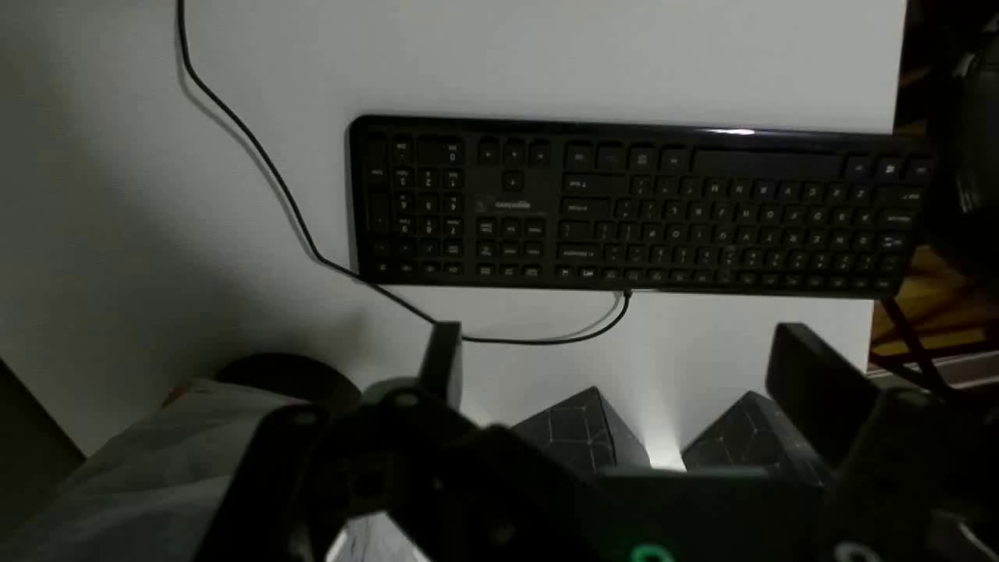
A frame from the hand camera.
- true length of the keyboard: 443 mm
